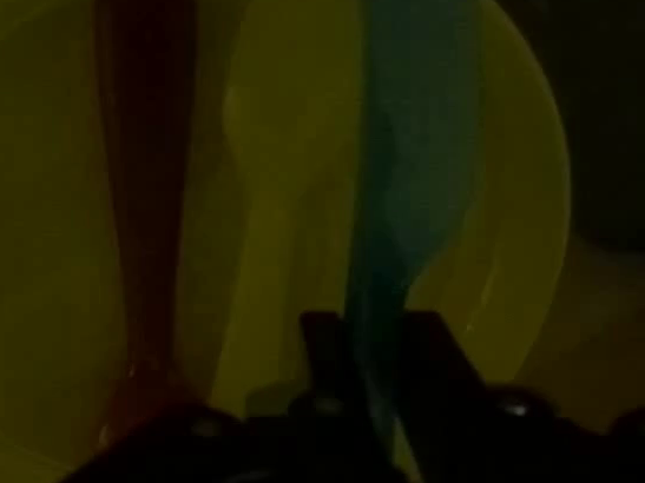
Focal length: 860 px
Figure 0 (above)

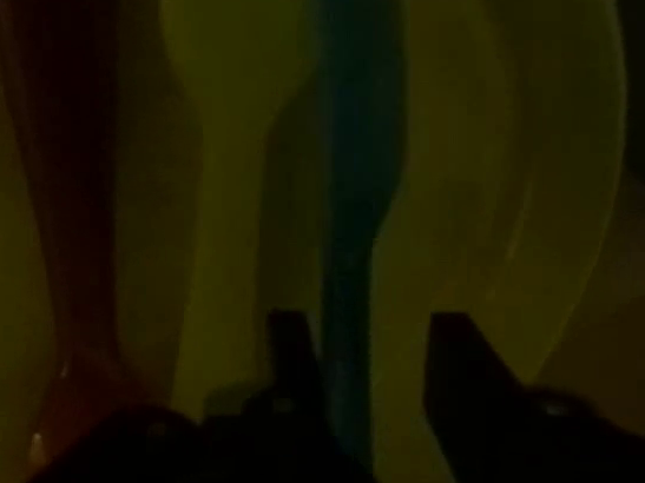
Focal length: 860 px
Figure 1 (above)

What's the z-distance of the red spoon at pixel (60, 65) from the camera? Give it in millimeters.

around 143 mm

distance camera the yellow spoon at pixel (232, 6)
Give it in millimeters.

around 151 mm

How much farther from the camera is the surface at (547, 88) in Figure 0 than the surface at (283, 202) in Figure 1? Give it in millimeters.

38 mm

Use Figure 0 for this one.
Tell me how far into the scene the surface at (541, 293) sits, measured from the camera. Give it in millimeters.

around 245 mm

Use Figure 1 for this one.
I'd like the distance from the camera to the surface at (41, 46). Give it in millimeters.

around 140 mm

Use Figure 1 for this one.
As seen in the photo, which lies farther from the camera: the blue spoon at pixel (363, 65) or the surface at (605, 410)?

the surface at (605, 410)

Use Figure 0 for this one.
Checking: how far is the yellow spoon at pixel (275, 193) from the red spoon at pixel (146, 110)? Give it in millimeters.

around 40 mm

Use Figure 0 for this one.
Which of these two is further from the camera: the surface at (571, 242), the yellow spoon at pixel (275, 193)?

the surface at (571, 242)

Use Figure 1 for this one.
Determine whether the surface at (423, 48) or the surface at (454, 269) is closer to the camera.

the surface at (423, 48)

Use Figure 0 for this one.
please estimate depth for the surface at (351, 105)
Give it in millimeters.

around 210 mm

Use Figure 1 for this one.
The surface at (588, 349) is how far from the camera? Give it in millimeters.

around 242 mm

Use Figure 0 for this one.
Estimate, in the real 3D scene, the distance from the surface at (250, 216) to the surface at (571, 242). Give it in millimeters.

around 101 mm

